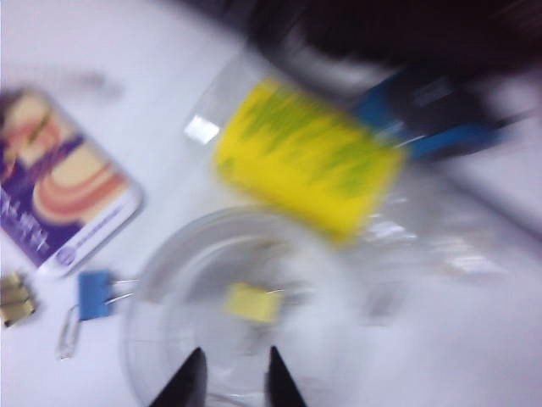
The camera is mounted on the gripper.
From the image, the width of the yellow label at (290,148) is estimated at 0.06 m.
